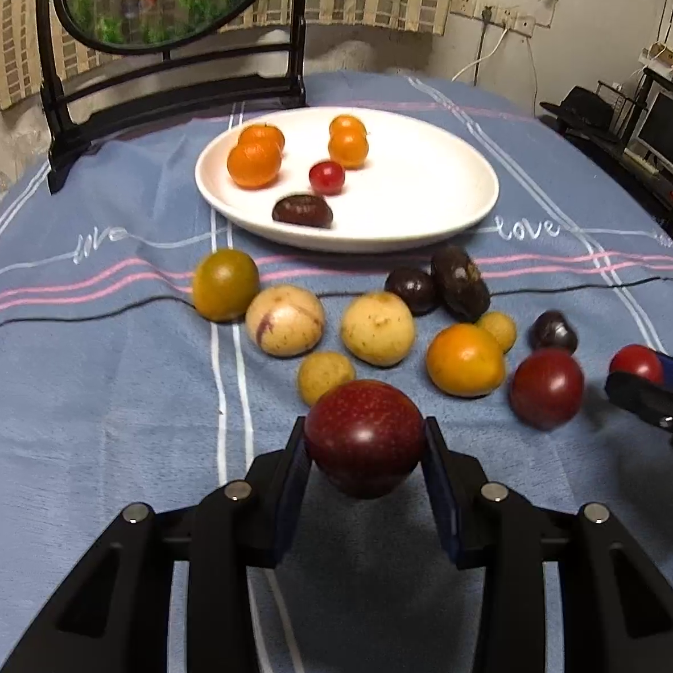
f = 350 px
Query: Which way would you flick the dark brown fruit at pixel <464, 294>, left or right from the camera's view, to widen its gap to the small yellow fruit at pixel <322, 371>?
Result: Right
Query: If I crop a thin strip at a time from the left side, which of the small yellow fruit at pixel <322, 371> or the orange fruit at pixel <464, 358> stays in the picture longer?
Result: The orange fruit
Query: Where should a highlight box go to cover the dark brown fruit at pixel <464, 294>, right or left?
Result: Right
